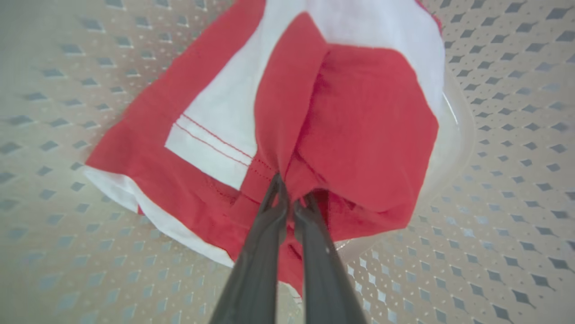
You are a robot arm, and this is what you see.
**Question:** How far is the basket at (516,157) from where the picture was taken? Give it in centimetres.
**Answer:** Approx. 13.7 cm

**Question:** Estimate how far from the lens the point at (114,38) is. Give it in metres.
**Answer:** Approx. 0.101 m

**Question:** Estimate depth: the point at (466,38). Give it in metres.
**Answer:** Approx. 0.138 m

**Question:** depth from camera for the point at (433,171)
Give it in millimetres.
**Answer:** Approx. 186 mm

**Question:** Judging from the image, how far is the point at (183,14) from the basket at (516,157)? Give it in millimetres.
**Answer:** Approx. 221 mm

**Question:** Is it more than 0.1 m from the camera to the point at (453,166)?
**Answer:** Yes

